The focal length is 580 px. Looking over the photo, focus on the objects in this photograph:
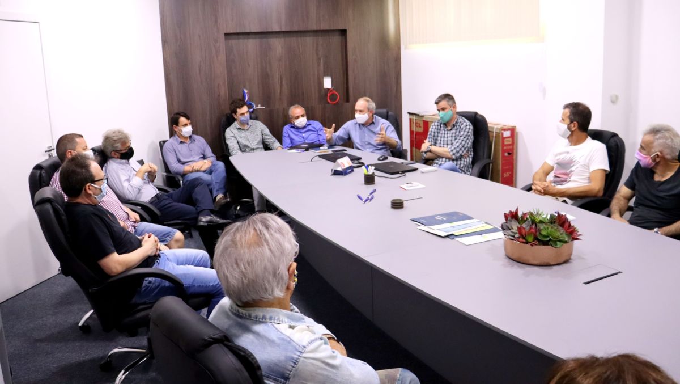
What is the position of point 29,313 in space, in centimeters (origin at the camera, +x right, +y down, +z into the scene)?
(-211, 83, 395)

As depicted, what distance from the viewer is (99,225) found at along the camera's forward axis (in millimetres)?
2705

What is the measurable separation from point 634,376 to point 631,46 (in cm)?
445

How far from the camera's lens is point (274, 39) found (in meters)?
6.89

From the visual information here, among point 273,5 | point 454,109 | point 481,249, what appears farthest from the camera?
point 273,5

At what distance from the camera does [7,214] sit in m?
4.18

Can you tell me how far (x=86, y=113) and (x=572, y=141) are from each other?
397cm

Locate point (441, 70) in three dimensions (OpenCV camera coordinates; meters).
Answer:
(1.17, -1.40, 6.69)

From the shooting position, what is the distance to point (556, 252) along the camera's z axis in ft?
7.47

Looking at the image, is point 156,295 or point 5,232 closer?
point 156,295

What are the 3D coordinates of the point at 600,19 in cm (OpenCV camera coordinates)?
(200, -133, 447)

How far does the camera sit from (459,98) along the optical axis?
21.2 feet

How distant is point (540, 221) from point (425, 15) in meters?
4.98

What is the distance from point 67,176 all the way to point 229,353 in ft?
5.87

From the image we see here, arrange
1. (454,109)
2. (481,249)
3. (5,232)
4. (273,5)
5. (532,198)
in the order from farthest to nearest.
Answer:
(273,5) > (454,109) > (5,232) > (532,198) > (481,249)

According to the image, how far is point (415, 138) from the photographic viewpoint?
7031 millimetres

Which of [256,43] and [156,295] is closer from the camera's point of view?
[156,295]

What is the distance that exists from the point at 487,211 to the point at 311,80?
4480mm

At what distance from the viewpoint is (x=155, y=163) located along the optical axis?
6.20 metres

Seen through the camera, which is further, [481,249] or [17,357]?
[17,357]

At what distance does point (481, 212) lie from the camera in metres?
3.09

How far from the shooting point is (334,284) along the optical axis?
3982 millimetres

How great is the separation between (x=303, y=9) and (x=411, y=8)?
4.36ft
